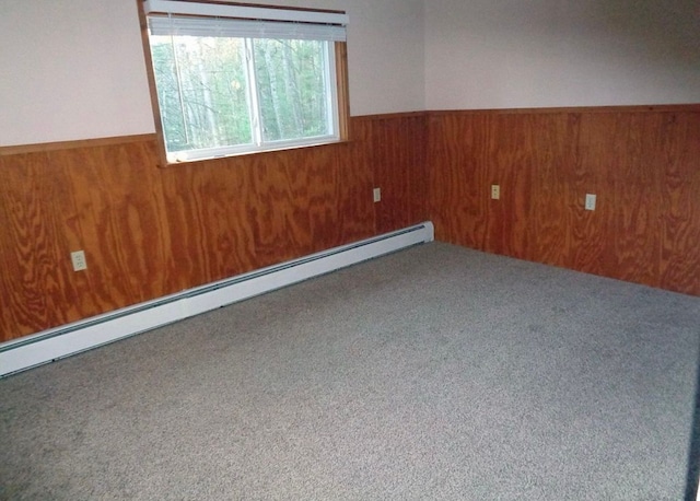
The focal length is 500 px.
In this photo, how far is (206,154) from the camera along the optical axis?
2953mm

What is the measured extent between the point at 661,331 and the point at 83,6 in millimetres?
3194

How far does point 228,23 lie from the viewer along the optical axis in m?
2.79

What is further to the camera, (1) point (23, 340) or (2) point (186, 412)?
(1) point (23, 340)

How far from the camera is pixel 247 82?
3.06 m

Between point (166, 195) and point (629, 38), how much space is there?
274cm

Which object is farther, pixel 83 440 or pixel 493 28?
pixel 493 28

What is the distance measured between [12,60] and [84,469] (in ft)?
5.83

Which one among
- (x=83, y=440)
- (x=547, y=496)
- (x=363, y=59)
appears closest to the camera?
(x=547, y=496)

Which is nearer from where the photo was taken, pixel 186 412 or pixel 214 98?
pixel 186 412

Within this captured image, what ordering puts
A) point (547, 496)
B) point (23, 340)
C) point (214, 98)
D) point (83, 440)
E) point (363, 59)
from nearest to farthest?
1. point (547, 496)
2. point (83, 440)
3. point (23, 340)
4. point (214, 98)
5. point (363, 59)

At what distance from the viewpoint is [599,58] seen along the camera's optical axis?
297 centimetres

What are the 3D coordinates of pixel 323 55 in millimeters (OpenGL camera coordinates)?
(-183, 1331, -3422)

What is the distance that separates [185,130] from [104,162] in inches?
19.6

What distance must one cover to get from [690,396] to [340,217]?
2.32m

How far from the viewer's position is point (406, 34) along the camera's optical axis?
374cm

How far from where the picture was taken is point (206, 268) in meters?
3.02

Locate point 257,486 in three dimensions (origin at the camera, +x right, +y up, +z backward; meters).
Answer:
(-0.30, -0.76, -1.61)

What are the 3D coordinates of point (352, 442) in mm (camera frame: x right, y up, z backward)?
(10, -685, -1792)

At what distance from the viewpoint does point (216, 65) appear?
292 cm

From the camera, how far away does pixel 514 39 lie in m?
3.34

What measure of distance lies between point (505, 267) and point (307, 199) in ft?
4.76

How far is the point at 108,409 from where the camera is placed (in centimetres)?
207
